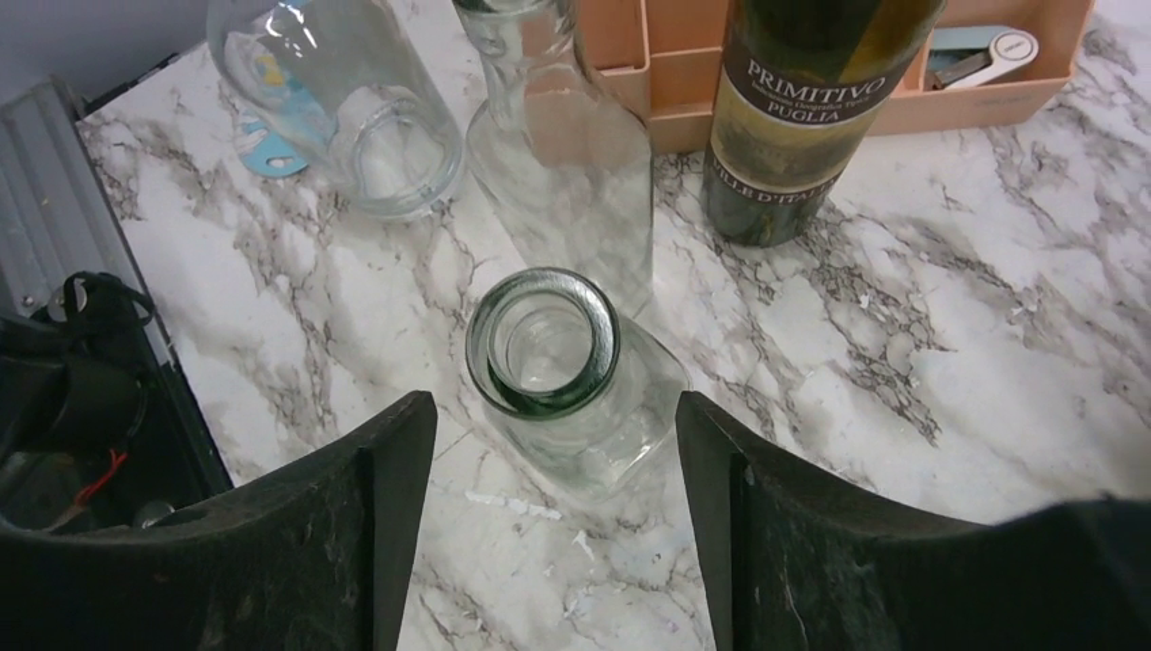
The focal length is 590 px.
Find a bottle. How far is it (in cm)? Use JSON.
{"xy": [557, 141], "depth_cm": 17.5}
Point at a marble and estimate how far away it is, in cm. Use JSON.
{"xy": [920, 342], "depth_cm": 34.8}
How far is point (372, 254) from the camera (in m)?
0.407
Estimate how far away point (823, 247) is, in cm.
36.9
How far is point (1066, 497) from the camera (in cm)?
31.9
